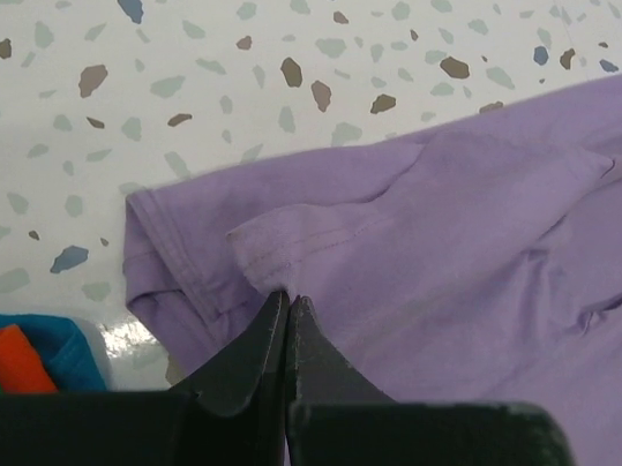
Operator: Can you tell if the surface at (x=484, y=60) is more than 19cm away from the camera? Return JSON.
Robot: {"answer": true}
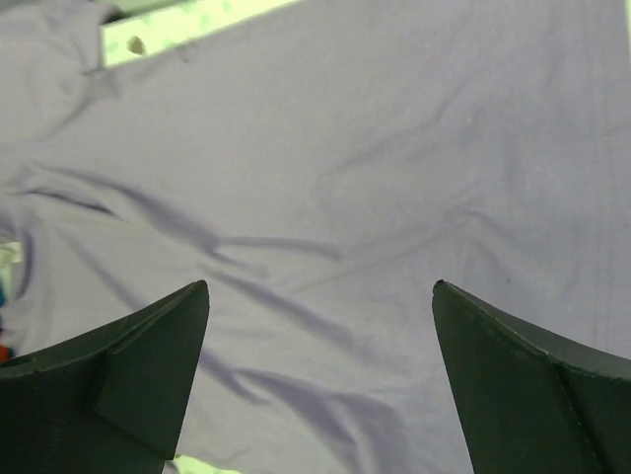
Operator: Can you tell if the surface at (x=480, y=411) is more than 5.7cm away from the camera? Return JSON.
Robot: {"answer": true}
